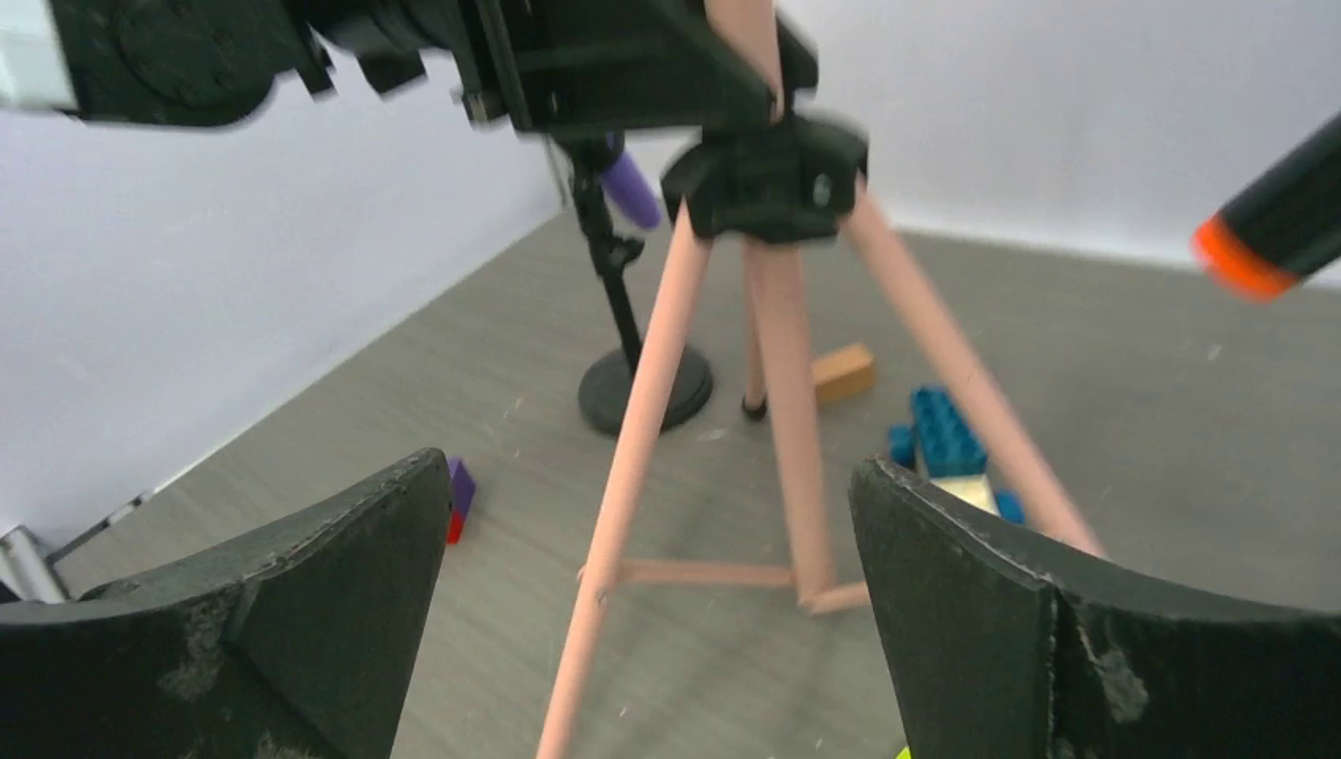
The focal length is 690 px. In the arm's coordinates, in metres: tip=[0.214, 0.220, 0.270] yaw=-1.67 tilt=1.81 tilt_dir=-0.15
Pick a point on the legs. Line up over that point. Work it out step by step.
Legs: at (633, 476)
Spot straight below the gripper: below the image
Error right in the image ≈ -0.022 m
Error up in the image ≈ 0.075 m
Image right, in the arm's axes = (cos(yaw), sin(yaw)) = (cos(-1.67), sin(-1.67)) = (-0.099, -0.995)
Image up, in the arm's axes = (-sin(yaw), cos(yaw)) = (0.995, -0.099)
Move = error right * image right + error up * image up = -0.022 * (-0.099, -0.995) + 0.075 * (0.995, -0.099) = (0.077, 0.014) m
Target = tip + move = (0.214, 0.220) + (0.077, 0.014) = (0.291, 0.234) m
Distance to move = sqrt(0.077^2 + 0.014^2) = 0.078 m
Lined up already (within 0.02 m)? 0.078 >= 0.02, so no
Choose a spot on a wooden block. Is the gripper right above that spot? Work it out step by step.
Wooden block: at (842, 375)
Spot straight below the gripper: below the image
Error right in the image ≈ 0.098 m
Error up in the image ≈ 0.306 m
Image right, in the arm's axes = (cos(yaw), sin(yaw)) = (cos(-1.67), sin(-1.67)) = (-0.099, -0.995)
Image up, in the arm's axes = (-sin(yaw), cos(yaw)) = (0.995, -0.099)
Move = error right * image right + error up * image up = 0.098 * (-0.099, -0.995) + 0.306 * (0.995, -0.099) = (0.295, -0.128) m
Target = tip + move = (0.214, 0.220) + (0.295, -0.128) = (0.509, 0.092) m
Distance to move = sqrt(0.295^2 + (-0.128)^2) = 0.322 m
Lined up (within 0.02 m)? 0.322 >= 0.02, so no
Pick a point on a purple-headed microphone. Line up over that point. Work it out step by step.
Purple-headed microphone: at (633, 188)
Spot straight below the gripper: below the image
Error right in the image ≈ -0.033 m
Error up in the image ≈ 0.388 m
Image right, in the arm's axes = (cos(yaw), sin(yaw)) = (cos(-1.67), sin(-1.67)) = (-0.099, -0.995)
Image up, in the arm's axes = (-sin(yaw), cos(yaw)) = (0.995, -0.099)
Move = error right * image right + error up * image up = -0.033 * (-0.099, -0.995) + 0.388 * (0.995, -0.099) = (0.389, -0.006) m
Target = tip + move = (0.214, 0.220) + (0.389, -0.006) = (0.603, 0.214) m
Distance to move = sqrt(0.389^2 + (-0.006)^2) = 0.389 m
Lined up already (within 0.02 m)? 0.389 >= 0.02, so no
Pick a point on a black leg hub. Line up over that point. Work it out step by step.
Black leg hub: at (767, 176)
Spot straight below the gripper: below the image
Error right in the image ≈ 0.040 m
Error up in the image ≈ 0.091 m
Image right, in the arm's axes = (cos(yaw), sin(yaw)) = (cos(-1.67), sin(-1.67)) = (-0.099, -0.995)
Image up, in the arm's axes = (-sin(yaw), cos(yaw)) = (0.995, -0.099)
Move = error right * image right + error up * image up = 0.040 * (-0.099, -0.995) + 0.091 * (0.995, -0.099) = (0.087, -0.049) m
Target = tip + move = (0.214, 0.220) + (0.087, -0.049) = (0.301, 0.171) m
Distance to move = sqrt(0.087^2 + (-0.049)^2) = 0.100 m
Lined up already (within 0.02 m)? 0.100 >= 0.02, so no
